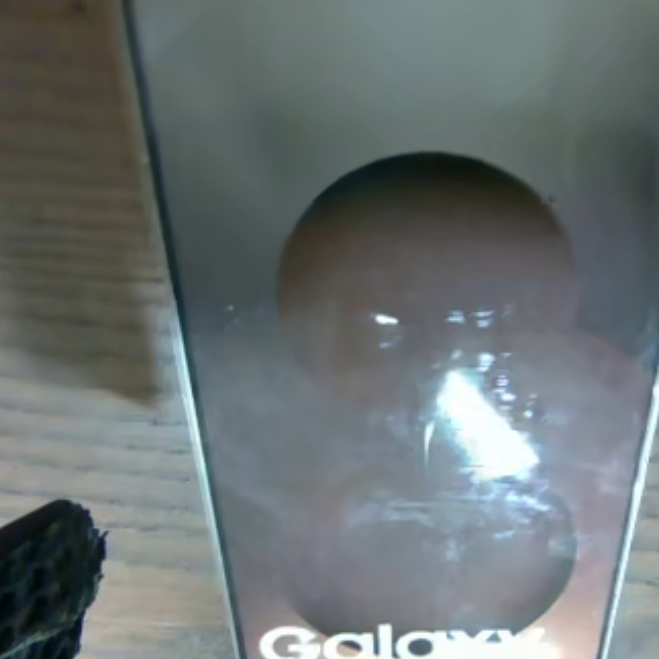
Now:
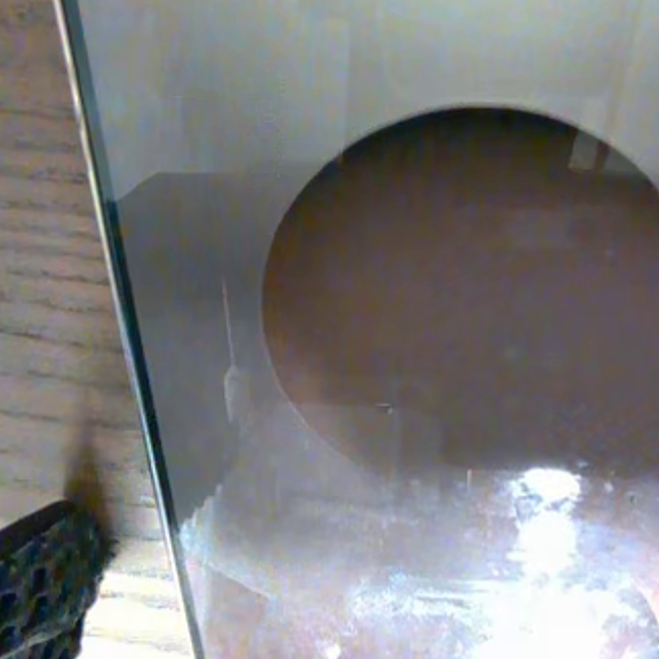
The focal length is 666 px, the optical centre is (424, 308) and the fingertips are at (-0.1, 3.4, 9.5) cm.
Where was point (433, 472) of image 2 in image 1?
[403, 410]
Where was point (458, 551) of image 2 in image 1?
[422, 470]
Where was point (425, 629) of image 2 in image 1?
[398, 532]
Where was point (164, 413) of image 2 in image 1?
[202, 377]
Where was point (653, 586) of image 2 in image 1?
[566, 488]
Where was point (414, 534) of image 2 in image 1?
[390, 459]
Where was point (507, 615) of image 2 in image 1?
[461, 517]
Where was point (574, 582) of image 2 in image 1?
[510, 488]
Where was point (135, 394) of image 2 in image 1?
[179, 361]
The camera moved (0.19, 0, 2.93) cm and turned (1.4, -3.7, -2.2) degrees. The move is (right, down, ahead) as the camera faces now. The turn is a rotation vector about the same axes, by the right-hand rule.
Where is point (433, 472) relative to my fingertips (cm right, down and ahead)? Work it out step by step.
In image 1: (403, 410)
Lens distortion: small
Corrected for the turn = (403, 410) rotated by (-1.4, 3.7, 2.2) degrees = (442, 427)
Shift in y = 427 - 472 = -45 px
Pixels from centre = 427 - 308 = 119 px
Depth = (focal length · move down - pixels from centre · move ahead) / shift = (666 · 0 - 119 · 2.93) / (-45) = (0 - 348.67) / (-45) = -348.67 / (-45) = 7.7 cm
Right of the camera = (x - centre x) · depth / focal length = (433 - 424) · 7.7 / 666 = 0.1 cm
Down from the camera = (y - centre y) · depth / focal length = (472 - 308) · 7.7 / 666 = 1.9 cm
Offset = (right, down, depth) - fingertips = (0.1, 1.9, 7.7) - (-0.1, 3.4, 9.5) = (0.2, -1.5, -1.8) cm
Is that point where the fingertips would close? no
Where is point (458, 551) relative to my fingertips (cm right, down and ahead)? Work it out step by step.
In image 1: (422, 470)
Lens distortion: small
Corrected for the turn = (422, 470) rotated by (-1.4, 3.7, 2.2) degrees = (459, 488)
Shift in y = 488 - 551 = -63 px
Pixels from centre = 488 - 308 = 180 px
Depth = (focal length · move down - pixels from centre · move ahead) / shift = (666 · 0 - 180 · 2.93) / (-63) = (0 - 527.4) / (-63) = -527.4 / (-63) = 8.4 cm
Right of the camera = (x - centre x) · depth / focal length = (458 - 424) · 8.4 / 666 = 0.4 cm
Down from the camera = (y - centre y) · depth / focal length = (551 - 308) · 8.4 / 666 = 3.1 cm
Offset = (right, down, depth) - fingertips = (0.4, 3.1, 8.4) - (-0.1, 3.4, 9.5) = (0.5, -0.3, -1.1) cm
Is that point where the fingertips would close? yes
